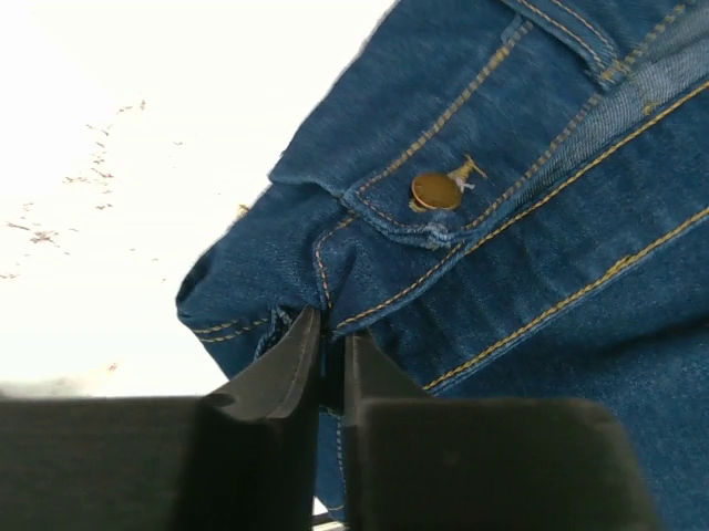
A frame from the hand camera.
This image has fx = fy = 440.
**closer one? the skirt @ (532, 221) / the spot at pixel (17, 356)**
skirt @ (532, 221)

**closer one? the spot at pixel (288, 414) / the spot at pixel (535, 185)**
spot at pixel (288, 414)

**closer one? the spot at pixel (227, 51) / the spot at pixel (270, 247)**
spot at pixel (270, 247)

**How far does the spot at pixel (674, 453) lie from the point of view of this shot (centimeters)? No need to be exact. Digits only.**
15

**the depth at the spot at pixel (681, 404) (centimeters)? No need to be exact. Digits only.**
15

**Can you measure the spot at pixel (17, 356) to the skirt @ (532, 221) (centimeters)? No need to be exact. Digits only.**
25

